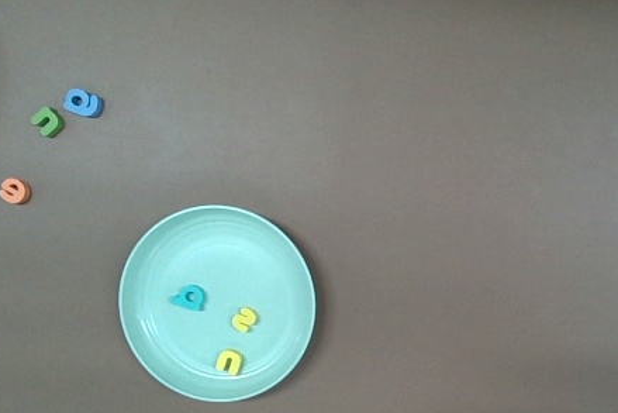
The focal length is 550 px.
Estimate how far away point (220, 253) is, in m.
0.558
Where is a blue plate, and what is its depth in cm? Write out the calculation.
Location: (210, 265)
Edges: (216, 206), (216, 401)
Size in pixels = 401 − 206 = 195 px
Real size ≈ 19.8 cm
Depth = focal length × real size / size in pixels = 550 × 19.8 / 195 = 55.8 cm
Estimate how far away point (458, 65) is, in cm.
54.0
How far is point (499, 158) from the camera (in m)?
0.548
